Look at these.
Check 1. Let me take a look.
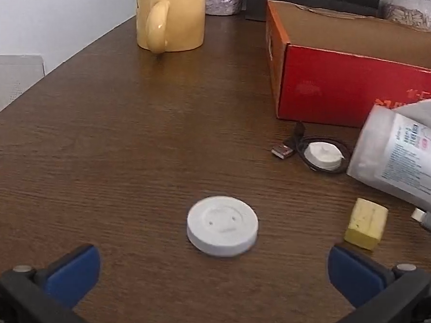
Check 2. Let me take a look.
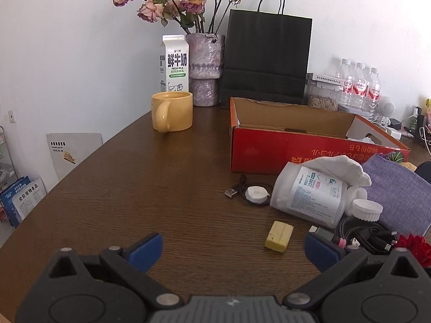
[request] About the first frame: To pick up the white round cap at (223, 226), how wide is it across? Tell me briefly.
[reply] Roughly 4.1 cm.
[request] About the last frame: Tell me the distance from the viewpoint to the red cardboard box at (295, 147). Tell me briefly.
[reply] Depth: 30.9 cm.
